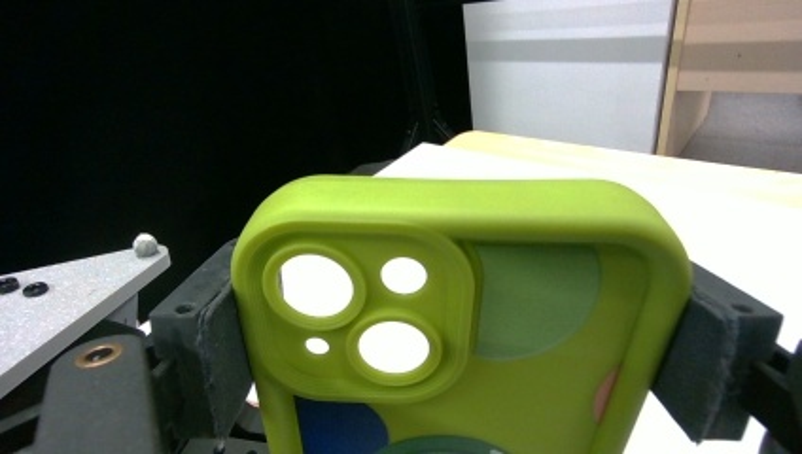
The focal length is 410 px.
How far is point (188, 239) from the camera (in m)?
1.193
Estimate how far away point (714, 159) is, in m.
1.458
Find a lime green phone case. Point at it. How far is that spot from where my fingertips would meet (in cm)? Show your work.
Where the fingertips would meet: at (431, 257), depth: about 11.2 cm
Lime green phone case: at (471, 322), depth: about 7.4 cm
Forward = object depth - fingertip depth = 7.4 - 11.2 = -3.8 cm
Right of the fingertips: about 0.4 cm
Down from the fingertips: about 0.9 cm
Distance = sqrt(forward^2 + right^2 + down^2) = sqrt((-3.8)^2 + 0.4^2 + 0.9^2) = 3.9 cm
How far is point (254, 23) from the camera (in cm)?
115.6
